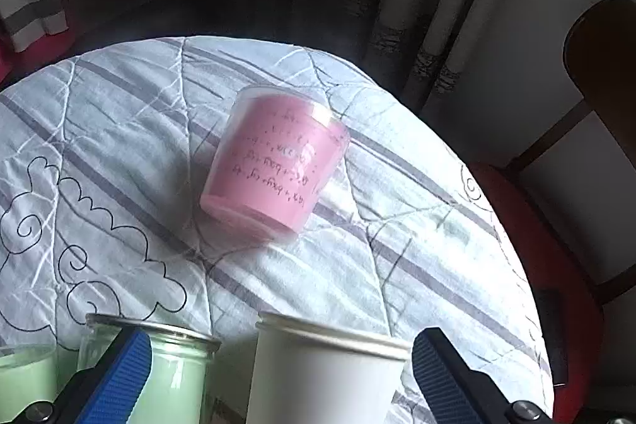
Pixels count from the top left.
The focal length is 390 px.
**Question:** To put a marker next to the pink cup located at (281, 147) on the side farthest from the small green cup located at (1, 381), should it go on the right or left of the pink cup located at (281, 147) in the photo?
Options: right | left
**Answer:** right

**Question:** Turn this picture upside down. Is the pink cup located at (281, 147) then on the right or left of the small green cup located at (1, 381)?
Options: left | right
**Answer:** left

